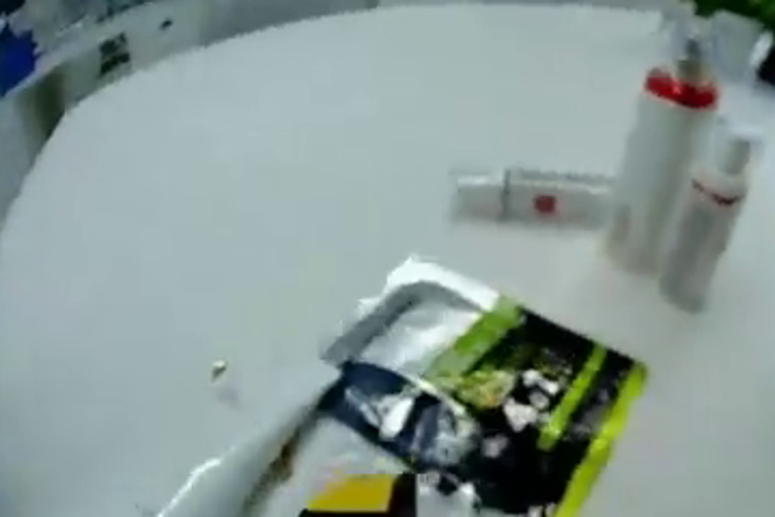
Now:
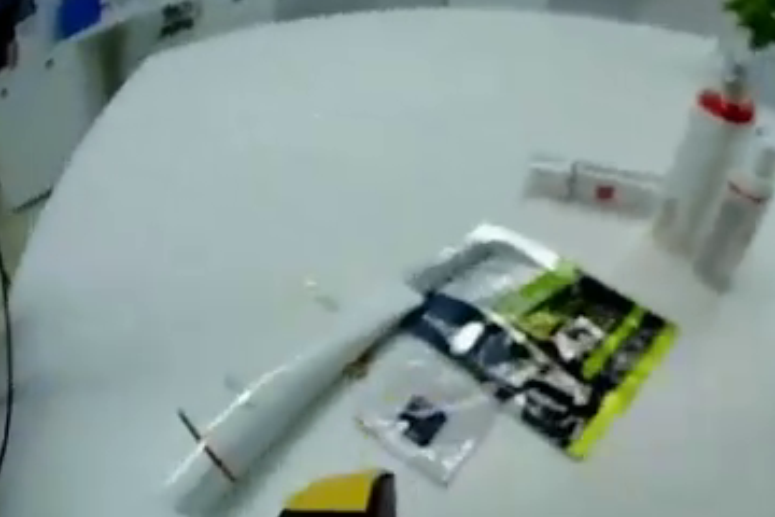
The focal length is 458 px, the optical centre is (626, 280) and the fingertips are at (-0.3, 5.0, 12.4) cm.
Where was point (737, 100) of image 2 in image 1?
[693, 82]
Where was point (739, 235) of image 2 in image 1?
[710, 245]
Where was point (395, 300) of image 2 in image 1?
[310, 378]
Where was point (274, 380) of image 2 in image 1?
[192, 493]
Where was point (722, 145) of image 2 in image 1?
[679, 136]
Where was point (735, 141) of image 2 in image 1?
[694, 129]
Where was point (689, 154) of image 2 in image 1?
[642, 150]
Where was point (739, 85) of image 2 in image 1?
[694, 64]
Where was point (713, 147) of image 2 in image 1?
[670, 140]
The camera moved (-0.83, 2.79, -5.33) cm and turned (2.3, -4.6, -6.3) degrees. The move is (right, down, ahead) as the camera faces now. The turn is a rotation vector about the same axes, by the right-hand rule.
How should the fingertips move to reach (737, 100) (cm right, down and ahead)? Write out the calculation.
Match in image 1: (693, 82)
Lens distortion: too large to triangulate
Estimated depth: about 29.6 cm
Right of the camera: about 7.7 cm
Down from the camera: about -12.6 cm
Offset = (right, down, depth) - fingertips = (7.7, -12.6, 29.6) - (-0.3, 5.0, 12.4) = (8.0, -17.6, 17.2) cm
Would the fingertips close on that exact spot? no
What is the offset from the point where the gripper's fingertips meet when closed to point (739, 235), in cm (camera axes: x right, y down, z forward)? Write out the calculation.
Match in image 1: (710, 245)
Lens distortion: small
With the camera's turn undone = (710, 245) rotated by (-2.3, 4.6, 6.3) degrees = (751, 275)
Disparity in y = 275 - 235 = 40 px
Pixels from centre = 275 - 280 = -5 px
Depth = (focal length * move down - pixels from centre * move ahead) / disparity = (458 * 2.79 - (-5) * (-5.33)) / 40 = (1277.82 - 26.65) / 40 = 1251.17 / 40 = 31.3 cm
Right of the camera: about 7.9 cm
Down from the camera: about -3.1 cm
Offset = (right, down, depth) - fingertips = (7.9, -3.1, 31.3) - (-0.3, 5.0, 12.4) = (8.2, -8.1, 18.9) cm
Would the fingertips close on that exact spot? no
